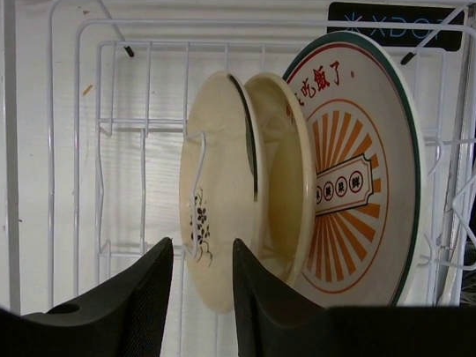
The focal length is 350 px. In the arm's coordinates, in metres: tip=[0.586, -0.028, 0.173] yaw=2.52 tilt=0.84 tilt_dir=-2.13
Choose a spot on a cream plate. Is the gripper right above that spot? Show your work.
Cream plate: at (286, 112)
Going straight down, the gripper lands at: (221, 218)
Gap right in the image ≈ 0.040 m
Gap up in the image ≈ 0.066 m
Image right, in the arm's axes = (cos(yaw), sin(yaw)) = (cos(2.52), sin(2.52)) = (-0.813, 0.582)
Image up, in the arm's axes = (-sin(yaw), cos(yaw)) = (-0.582, -0.813)
Move = gap right * image right + gap up * image up = 0.040 * (-0.813, 0.582) + 0.066 * (-0.582, -0.813) = (-0.071, -0.030) m
Target = tip + move = (0.586, -0.028) + (-0.071, -0.030) = (0.515, -0.058) m
Distance to move = sqrt((-0.071)^2 + (-0.030)^2) = 0.077 m
Lined up (within 0.02 m)? 0.077 >= 0.02, so no
